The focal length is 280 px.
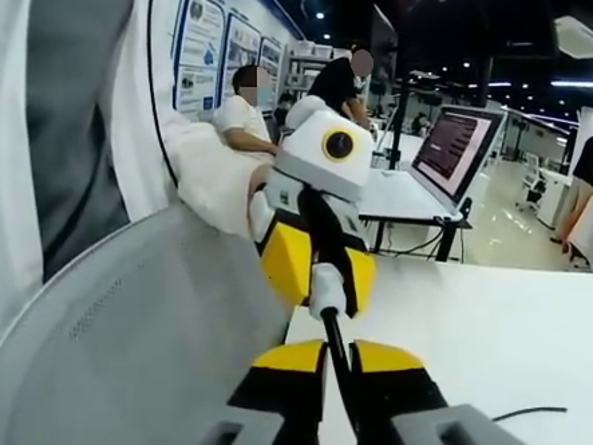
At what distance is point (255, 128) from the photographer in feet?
5.33

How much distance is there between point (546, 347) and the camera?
0.34 meters

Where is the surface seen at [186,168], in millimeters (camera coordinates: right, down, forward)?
(-121, -57, 289)

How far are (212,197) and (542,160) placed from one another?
5.38 meters

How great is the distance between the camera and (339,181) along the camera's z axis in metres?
0.23

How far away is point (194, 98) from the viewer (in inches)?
78.91

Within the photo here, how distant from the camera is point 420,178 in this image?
27.92 inches

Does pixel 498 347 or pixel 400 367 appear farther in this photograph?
pixel 498 347

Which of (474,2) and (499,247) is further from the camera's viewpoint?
(499,247)

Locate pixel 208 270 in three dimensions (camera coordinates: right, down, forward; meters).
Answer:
(-0.106, 0.056, 0.322)

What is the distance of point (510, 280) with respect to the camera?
21.67 inches

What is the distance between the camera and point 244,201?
29.3 centimetres

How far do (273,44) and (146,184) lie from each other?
3772mm

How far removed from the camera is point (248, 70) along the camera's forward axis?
157.1cm

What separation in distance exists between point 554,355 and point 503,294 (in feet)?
0.69

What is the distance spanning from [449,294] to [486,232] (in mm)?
2542

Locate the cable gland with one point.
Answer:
[327, 290]

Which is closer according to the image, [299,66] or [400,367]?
[400,367]
